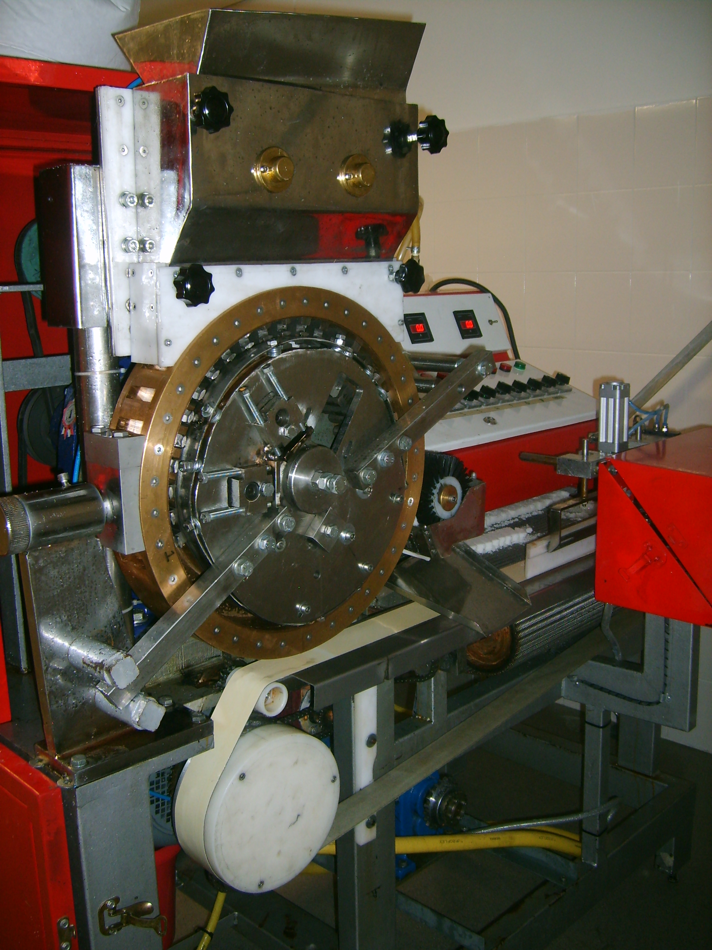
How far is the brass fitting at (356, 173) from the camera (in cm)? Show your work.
Opposite edges: (356, 154), (356, 197)
True span ≈ 5.6 cm
Apparent span = 197 - 154 = 43 px
Focal length ≈ 960 px
Depth = focal length * true span / apparent span = 960 * 5.6 / 43 = 125.0 cm
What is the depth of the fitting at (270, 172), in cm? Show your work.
Opposite edges: (258, 156), (291, 182)
True span ≈ 5.0 cm
Apparent span = sqrt((291 - 258)^2 + (182 - 156)^2) = 42 px
Depth = focal length * true span / apparent span = 960 * 5.0 / 42 = 114.3 cm
